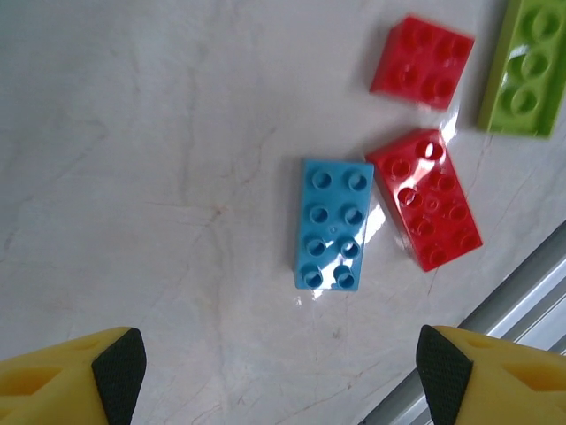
If I push the long red brick at [424, 199] from its right side, will it move toward the centre or away from the centre of the photo? -> Toward the centre.
To slide the long red brick at [424, 199] to the nearest side edge of the photo, which way should it move, right or left? -> Right.
